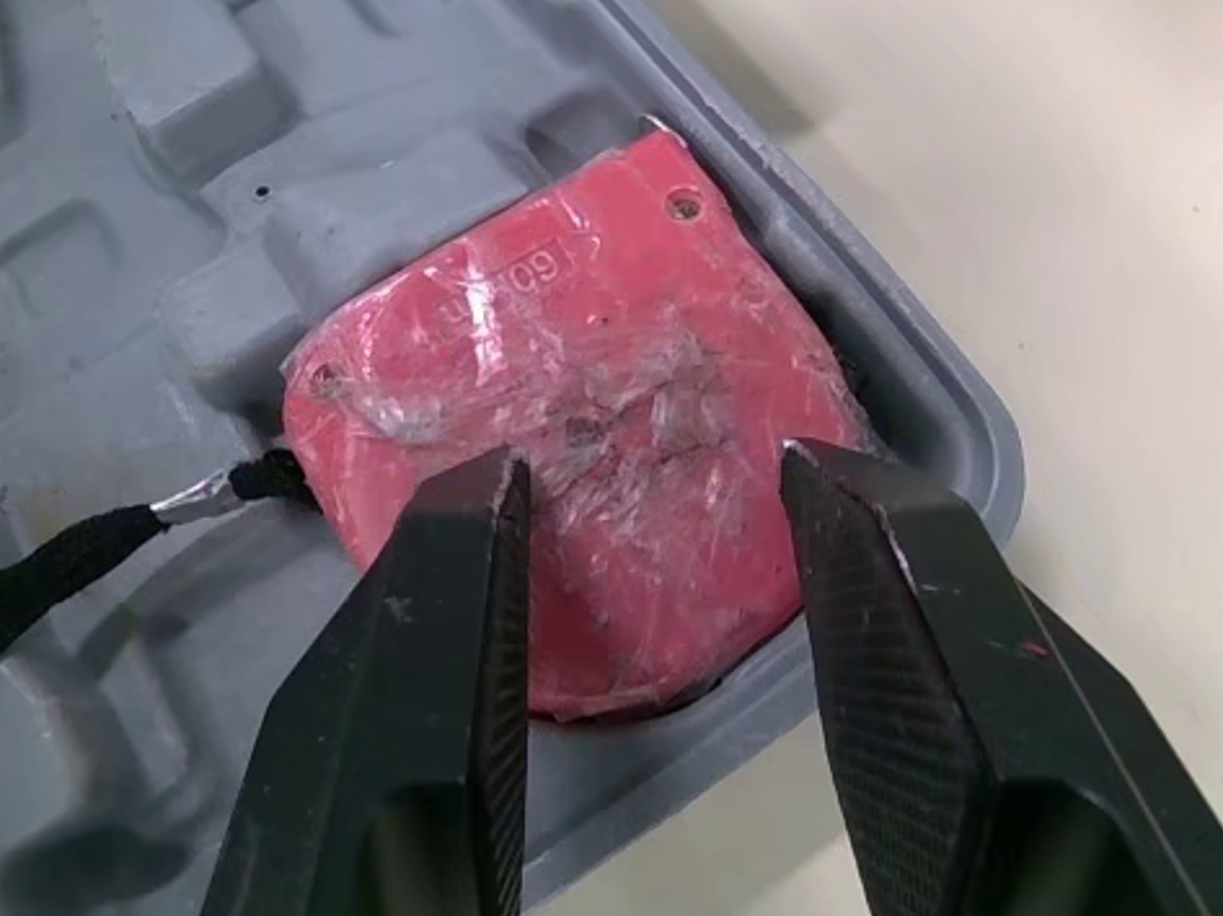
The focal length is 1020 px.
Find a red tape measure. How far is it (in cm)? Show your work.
Location: (595, 358)
Edges: (462, 236), (721, 672)
Apparent size = sqrt((721 - 462)**2 + (672 - 236)**2) = 507 px
Real size ~ 5.6 cm
Distance = focal length * real size / apparent size = 1020 * 5.6 / 507 = 11.3 cm
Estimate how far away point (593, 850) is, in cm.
9.1
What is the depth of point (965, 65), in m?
0.14
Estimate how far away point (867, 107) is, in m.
0.14
